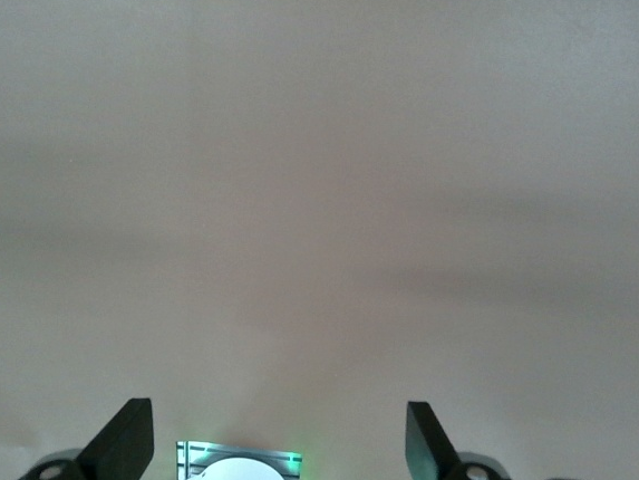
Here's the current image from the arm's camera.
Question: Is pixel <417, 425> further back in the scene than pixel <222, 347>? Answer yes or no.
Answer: No.

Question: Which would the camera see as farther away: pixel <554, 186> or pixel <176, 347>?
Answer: Pixel <176, 347>.

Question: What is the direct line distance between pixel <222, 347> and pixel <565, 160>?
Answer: 0.486 meters.

